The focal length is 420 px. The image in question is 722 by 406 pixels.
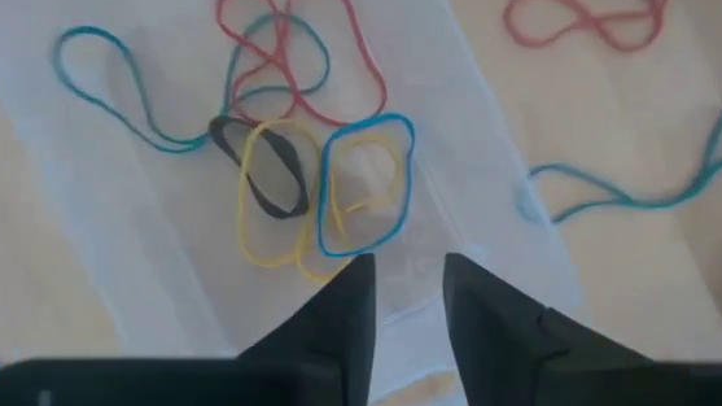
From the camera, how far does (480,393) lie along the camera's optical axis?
0.081 meters

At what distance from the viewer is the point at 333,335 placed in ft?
0.213

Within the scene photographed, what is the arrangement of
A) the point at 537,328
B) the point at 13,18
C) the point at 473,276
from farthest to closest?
1. the point at 13,18
2. the point at 473,276
3. the point at 537,328

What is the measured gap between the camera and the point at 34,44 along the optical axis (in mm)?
190

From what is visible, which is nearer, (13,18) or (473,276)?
(473,276)

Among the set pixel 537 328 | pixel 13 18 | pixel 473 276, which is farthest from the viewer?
pixel 13 18

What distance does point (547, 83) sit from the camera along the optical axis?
0.201 metres

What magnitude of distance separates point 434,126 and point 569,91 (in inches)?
2.67

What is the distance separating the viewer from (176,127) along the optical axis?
19.1cm

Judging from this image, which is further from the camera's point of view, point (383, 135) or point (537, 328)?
point (383, 135)

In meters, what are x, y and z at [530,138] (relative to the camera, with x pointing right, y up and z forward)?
(0.081, 0.031, 0.201)

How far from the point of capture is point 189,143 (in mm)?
191

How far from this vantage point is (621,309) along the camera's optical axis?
0.204m

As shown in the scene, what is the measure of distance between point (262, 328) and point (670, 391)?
0.588 feet

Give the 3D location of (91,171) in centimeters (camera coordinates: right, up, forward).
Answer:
(-12.3, 1.4, 19.2)

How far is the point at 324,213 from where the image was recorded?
0.639 feet

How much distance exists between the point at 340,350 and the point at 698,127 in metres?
0.226

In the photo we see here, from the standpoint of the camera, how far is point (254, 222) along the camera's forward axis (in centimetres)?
19.4

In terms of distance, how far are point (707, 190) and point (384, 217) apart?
0.526 feet

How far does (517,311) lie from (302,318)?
0.121 feet

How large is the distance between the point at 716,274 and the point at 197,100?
263mm

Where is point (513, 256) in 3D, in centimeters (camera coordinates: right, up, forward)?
(7.3, -2.5, 20.2)

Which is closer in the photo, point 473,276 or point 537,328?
point 537,328
